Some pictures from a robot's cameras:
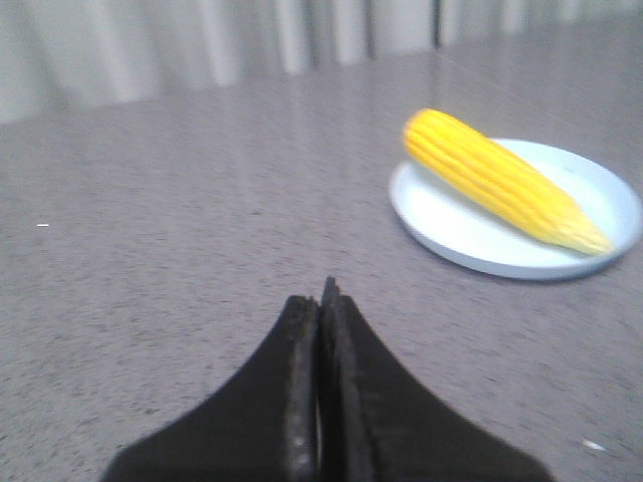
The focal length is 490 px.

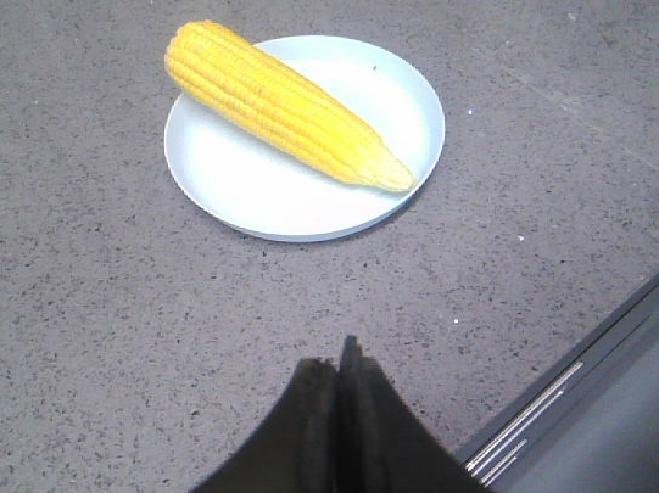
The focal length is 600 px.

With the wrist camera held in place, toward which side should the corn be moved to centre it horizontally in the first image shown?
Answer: left
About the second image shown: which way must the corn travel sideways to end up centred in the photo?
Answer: right
